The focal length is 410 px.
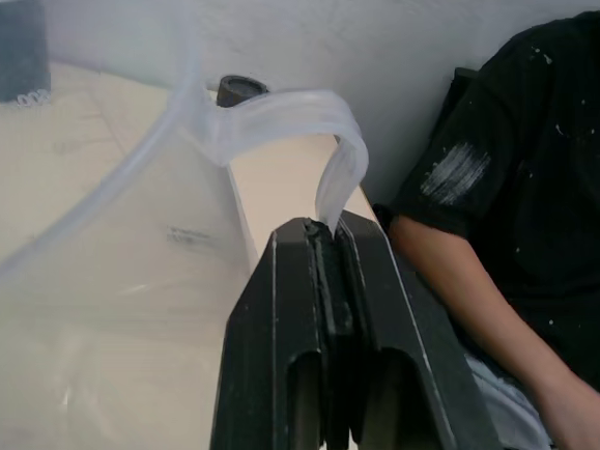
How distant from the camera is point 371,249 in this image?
71 mm

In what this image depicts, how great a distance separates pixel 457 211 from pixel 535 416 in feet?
1.049

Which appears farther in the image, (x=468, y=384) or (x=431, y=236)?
(x=431, y=236)

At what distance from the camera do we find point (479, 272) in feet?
1.819

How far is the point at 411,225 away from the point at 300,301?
531 millimetres

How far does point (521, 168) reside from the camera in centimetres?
55.0

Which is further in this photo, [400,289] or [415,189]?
[415,189]

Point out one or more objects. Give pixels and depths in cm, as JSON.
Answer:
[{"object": "person", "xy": [527, 180], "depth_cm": 55.1}]

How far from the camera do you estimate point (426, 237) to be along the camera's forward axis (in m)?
0.561

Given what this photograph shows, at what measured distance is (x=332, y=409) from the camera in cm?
6.4

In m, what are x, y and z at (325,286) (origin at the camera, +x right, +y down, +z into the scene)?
(0.004, 0.010, 0.066)

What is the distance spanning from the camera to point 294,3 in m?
0.555

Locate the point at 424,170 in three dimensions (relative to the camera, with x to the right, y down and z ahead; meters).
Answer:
(0.175, -0.077, 0.568)

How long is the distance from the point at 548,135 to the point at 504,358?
0.990ft

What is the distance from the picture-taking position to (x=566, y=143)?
0.515 m

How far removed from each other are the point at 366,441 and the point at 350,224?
36 mm

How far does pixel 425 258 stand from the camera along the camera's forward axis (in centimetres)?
56.2
